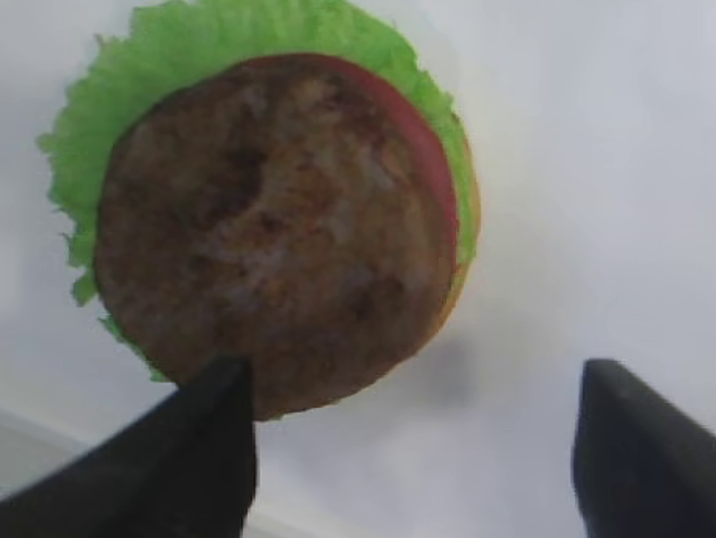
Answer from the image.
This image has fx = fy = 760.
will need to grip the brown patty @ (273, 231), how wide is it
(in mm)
About 90 mm
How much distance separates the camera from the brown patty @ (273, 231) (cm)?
About 18.9 cm
